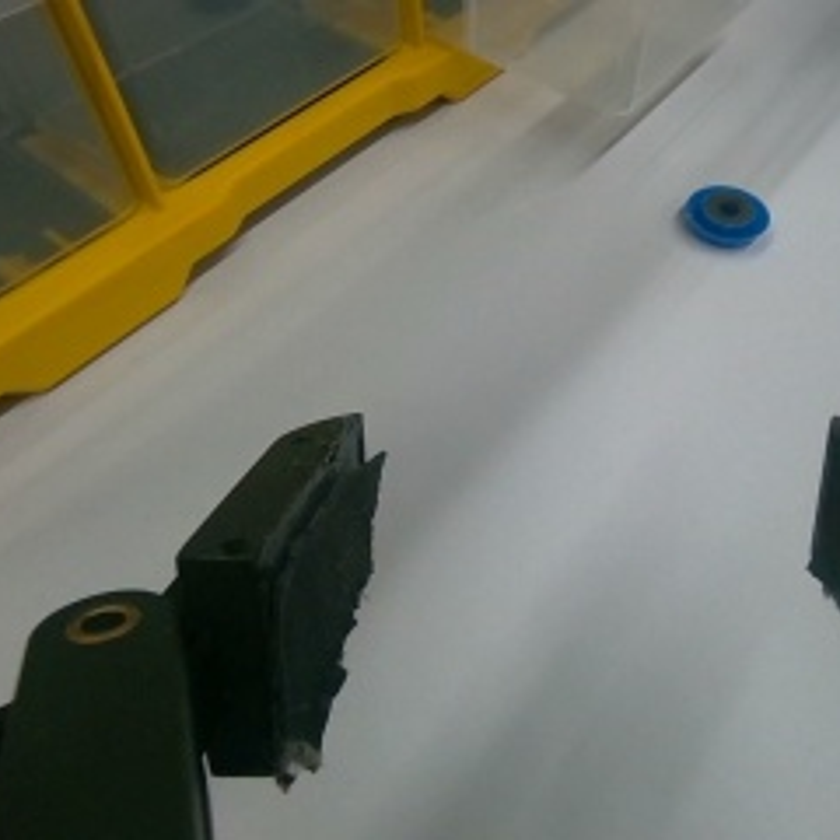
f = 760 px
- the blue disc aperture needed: 0.030 m
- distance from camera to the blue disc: 0.266 m
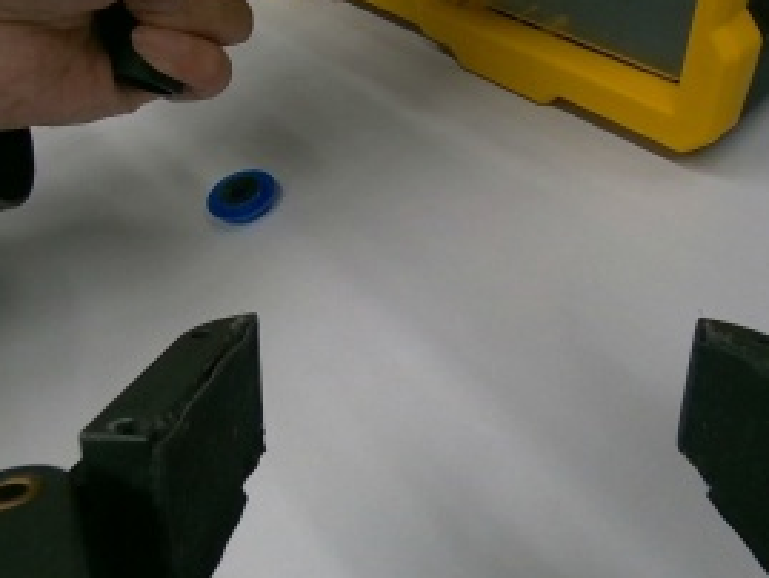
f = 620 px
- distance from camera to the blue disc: 0.258 m
